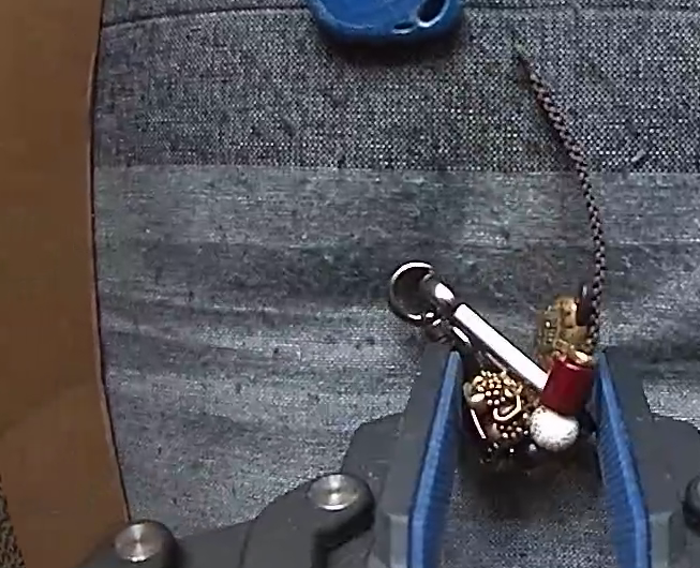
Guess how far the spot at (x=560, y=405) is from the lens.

11.1 centimeters

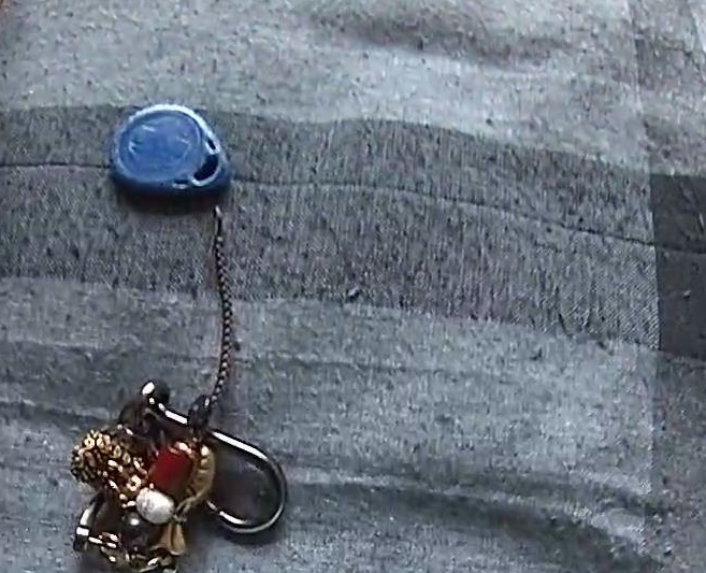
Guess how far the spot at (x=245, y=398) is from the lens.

15.2 centimeters

